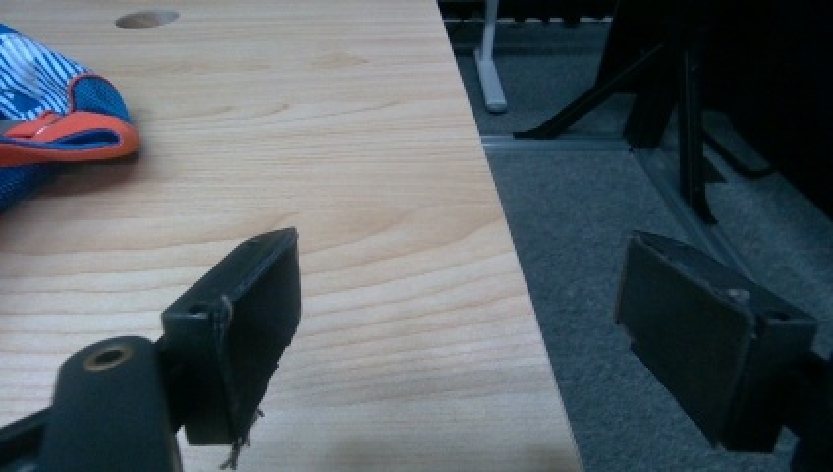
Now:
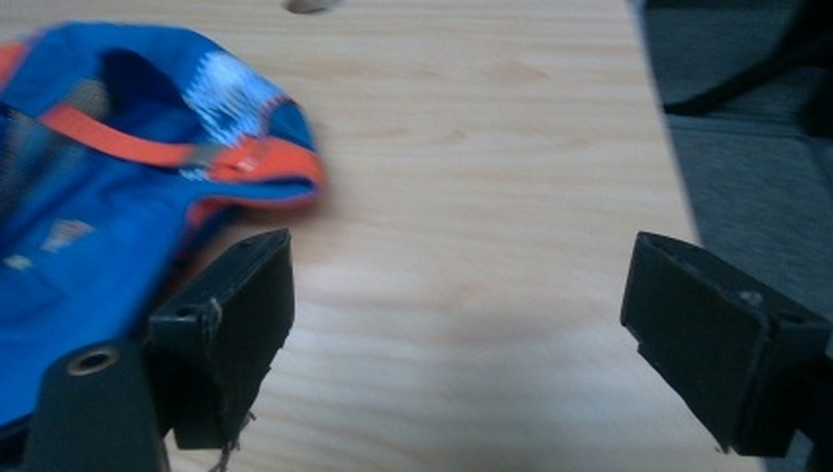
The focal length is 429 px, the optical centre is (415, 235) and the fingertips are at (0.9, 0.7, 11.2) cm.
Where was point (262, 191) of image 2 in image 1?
[59, 149]
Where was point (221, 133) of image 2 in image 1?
[20, 115]
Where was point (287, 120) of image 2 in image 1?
[96, 94]
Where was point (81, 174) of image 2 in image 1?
out of view
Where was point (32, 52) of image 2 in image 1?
out of view
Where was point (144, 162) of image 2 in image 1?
out of view
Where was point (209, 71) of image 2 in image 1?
[3, 51]
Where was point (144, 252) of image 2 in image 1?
out of view
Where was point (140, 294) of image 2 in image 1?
out of view
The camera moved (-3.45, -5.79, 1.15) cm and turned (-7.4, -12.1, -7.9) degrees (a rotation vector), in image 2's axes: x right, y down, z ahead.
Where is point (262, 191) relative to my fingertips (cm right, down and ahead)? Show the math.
Same point in image 1: (59, 149)
Lens distortion: small
Corrected for the turn = (59, 149) rotated by (7.4, 12.1, 7.9) degrees = (197, 67)
Parallax in y = 67 - 191 = -124 px
Pixels from centre = 67 - 235 = -168 px
Depth = (focal length · move down - pixels from centre · move ahead) / parallax = (429 · (-5.79) - (-168) · 1.15) / (-124) = (-2483.91 - (-193.2)) / (-124) = -2290.71 / (-124) = 18.5 cm
Right of the camera = (x - centre x) · depth / focal length = (262 - 415) · 18.5 / 429 = -6.6 cm
Down from the camera = (y - centre y) · depth / focal length = (191 - 235) · 18.5 / 429 = -1.9 cm
Offset = (right, down, depth) - fingertips = (-6.6, -1.9, 18.5) - (0.9, 0.7, 11.2) = (-7.5, -2.6, 7.3) cm
Between the fingers? no
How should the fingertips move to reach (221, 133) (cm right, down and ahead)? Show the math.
Same point in image 1: (20, 115)
Lens distortion: small
Corrected for the turn = (20, 115) rotated by (7.4, 12.1, 7.9) degrees = (168, 33)
Parallax in y = 33 - 133 = -100 px
Pixels from centre = 33 - 235 = -202 px
Depth = (focal length · move down - pixels from centre · move ahead) / parallax = (429 · (-5.79) - (-202) · 1.15) / (-100) = (-2483.91 - (-232.3)) / (-100) = -2251.61 / (-100) = 22.5 cm
Right of the camera = (x - centre x) · depth / focal length = (221 - 415) · 22.5 / 429 = -10.2 cm
Down from the camera = (y - centre y) · depth / focal length = (133 - 235) · 22.5 / 429 = -5.3 cm
Offset = (right, down, depth) - fingertips = (-10.2, -5.3, 22.5) - (0.9, 0.7, 11.2) = (-11.1, -6.0, 11.3) cm
Between the fingers? no
